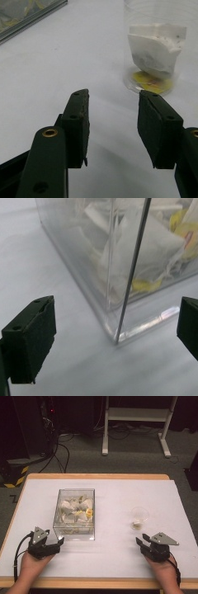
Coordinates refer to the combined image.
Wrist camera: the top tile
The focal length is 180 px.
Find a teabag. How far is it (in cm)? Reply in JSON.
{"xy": [154, 51], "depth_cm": 13.1}
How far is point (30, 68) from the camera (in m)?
0.193
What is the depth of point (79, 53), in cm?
20.9
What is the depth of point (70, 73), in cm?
18.6
